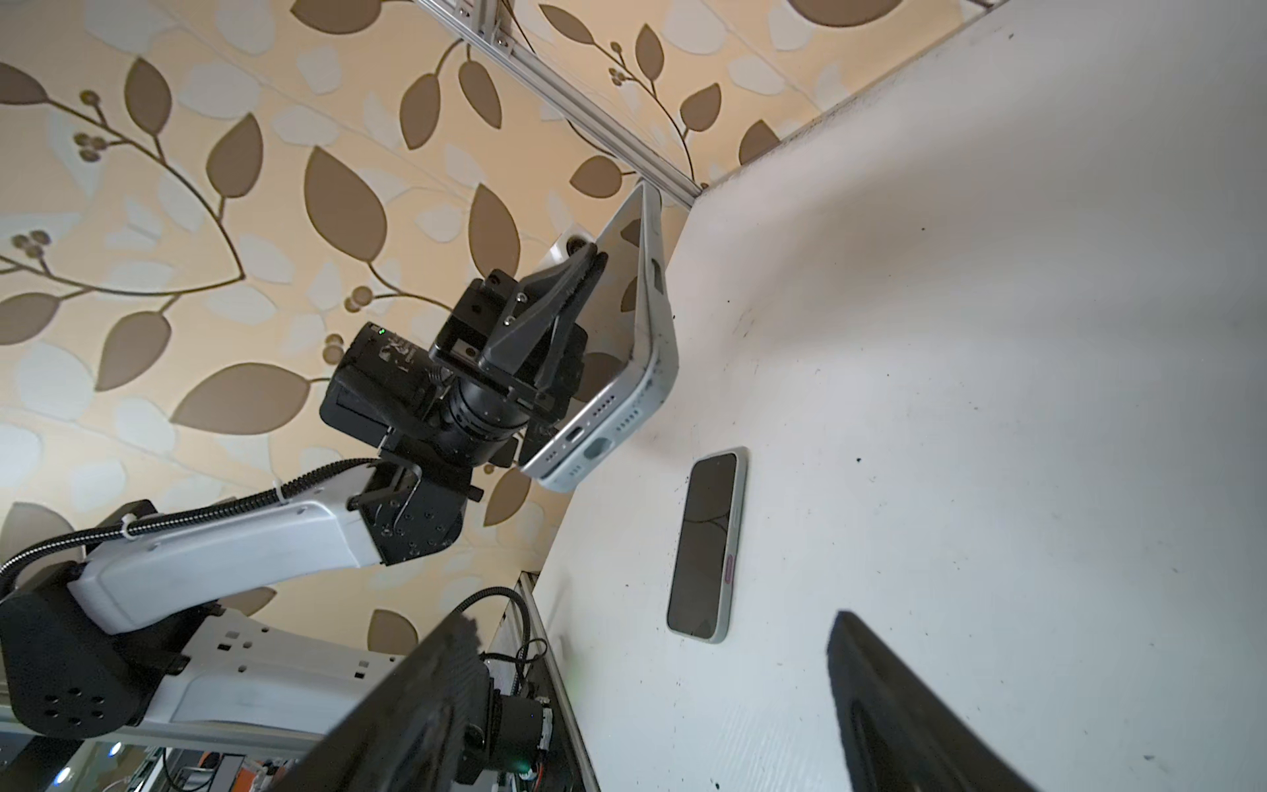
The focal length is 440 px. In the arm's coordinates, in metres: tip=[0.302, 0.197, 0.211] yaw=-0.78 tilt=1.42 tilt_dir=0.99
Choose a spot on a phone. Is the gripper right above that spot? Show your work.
Phone: at (714, 490)
Going straight down, the gripper lands at: (1056, 763)
Error right in the image ~ -0.152 m
Error up in the image ~ 0.211 m
Image right, in the arm's axes = (cos(yaw), sin(yaw)) = (cos(-0.78), sin(-0.78)) = (0.711, -0.703)
Image up, in the arm's axes = (-sin(yaw), cos(yaw)) = (0.703, 0.711)
Move = error right * image right + error up * image up = -0.152 * (0.711, -0.703) + 0.211 * (0.703, 0.711) = (0.040, 0.257) m
New position = tip + move = (0.302, 0.197) + (0.040, 0.257) = (0.342, 0.454) m
Length of the move = sqrt(0.040**2 + 0.257**2) = 0.260 m
Lined up (within 0.02 m)? 0.260 >= 0.02, so no
